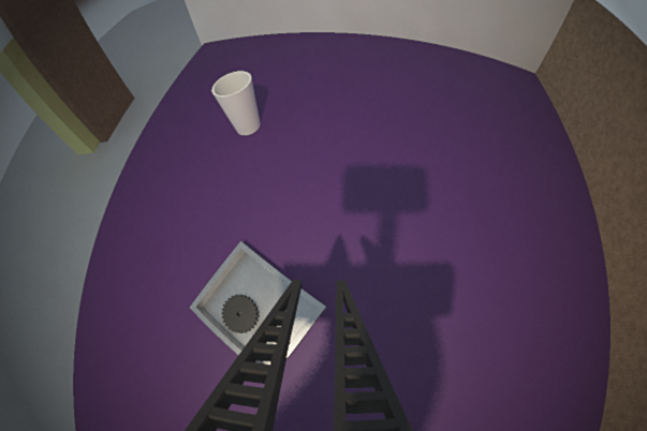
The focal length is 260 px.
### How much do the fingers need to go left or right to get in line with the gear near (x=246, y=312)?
Close to 0.108m to the left.

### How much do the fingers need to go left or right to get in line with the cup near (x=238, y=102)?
Close to 0.144m to the left.

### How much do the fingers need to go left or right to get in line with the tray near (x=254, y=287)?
Close to 0.102m to the left.

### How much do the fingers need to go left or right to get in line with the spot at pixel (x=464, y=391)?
Close to 0.179m to the right.

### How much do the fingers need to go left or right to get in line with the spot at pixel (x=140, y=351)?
Close to 0.295m to the left.

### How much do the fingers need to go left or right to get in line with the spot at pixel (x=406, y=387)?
Close to 0.096m to the right.

